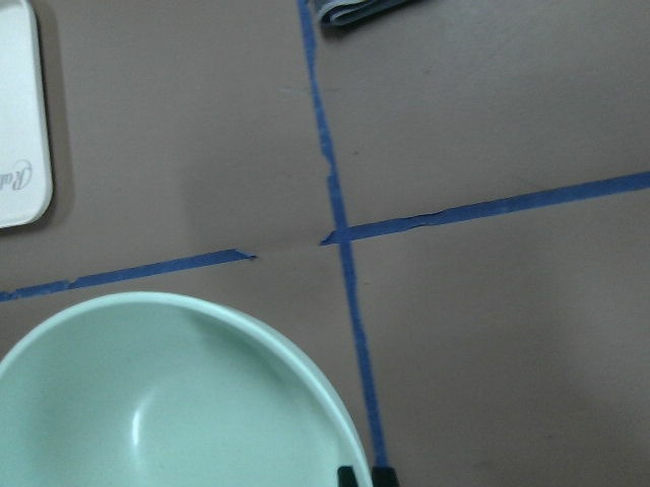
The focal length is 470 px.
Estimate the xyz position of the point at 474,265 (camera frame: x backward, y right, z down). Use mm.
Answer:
(-322, 102, 16)

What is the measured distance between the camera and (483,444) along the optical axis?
322mm

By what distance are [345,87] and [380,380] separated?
0.715 feet

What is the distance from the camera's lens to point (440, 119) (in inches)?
12.89

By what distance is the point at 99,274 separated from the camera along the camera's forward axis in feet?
1.390

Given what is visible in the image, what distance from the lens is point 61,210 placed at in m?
0.437

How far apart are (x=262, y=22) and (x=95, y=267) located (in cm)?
25.8

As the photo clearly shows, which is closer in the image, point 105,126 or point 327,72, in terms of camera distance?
point 327,72

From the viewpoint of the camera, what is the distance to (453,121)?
1.065 ft

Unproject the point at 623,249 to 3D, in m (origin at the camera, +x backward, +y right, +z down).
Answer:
(-0.294, 0.186, 0.004)

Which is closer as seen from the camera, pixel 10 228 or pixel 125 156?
pixel 125 156

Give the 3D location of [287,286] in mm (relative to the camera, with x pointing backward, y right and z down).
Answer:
(-366, -30, 35)

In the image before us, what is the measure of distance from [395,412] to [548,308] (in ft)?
0.423

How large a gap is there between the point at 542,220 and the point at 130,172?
33.3 centimetres

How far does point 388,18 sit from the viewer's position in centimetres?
33.8

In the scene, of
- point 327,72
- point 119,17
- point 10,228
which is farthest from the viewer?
point 10,228

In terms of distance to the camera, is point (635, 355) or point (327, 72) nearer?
point (635, 355)

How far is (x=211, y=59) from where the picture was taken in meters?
0.384

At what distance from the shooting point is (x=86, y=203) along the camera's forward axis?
427 mm

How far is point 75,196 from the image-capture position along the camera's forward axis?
0.431m

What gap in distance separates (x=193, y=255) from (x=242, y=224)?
0.052 meters

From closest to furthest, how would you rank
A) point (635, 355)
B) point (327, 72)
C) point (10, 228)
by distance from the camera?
point (635, 355), point (327, 72), point (10, 228)

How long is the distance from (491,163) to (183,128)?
0.247 meters
